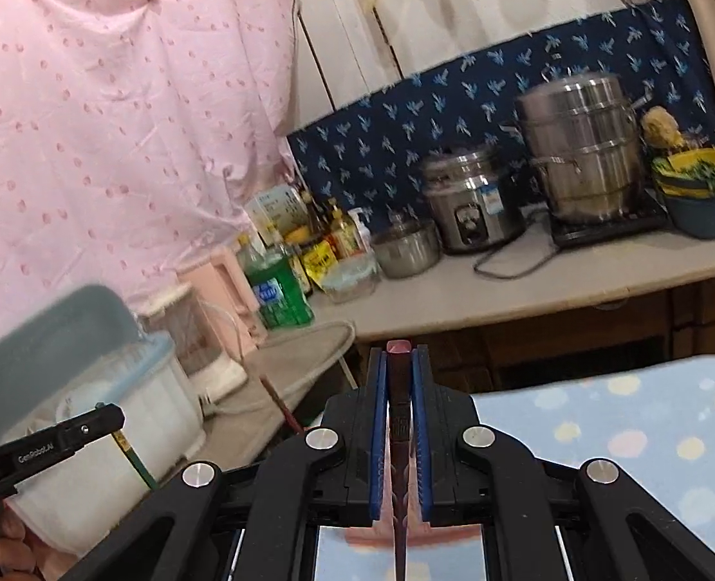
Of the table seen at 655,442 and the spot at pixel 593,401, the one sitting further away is the spot at pixel 593,401.
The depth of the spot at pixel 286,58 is 1259 millimeters.
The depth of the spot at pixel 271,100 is 1249 millimeters.
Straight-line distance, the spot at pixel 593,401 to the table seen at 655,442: 117 millimeters.
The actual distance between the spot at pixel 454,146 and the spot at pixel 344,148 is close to 387 millimeters.
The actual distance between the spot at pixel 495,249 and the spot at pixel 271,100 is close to 899 millimeters.
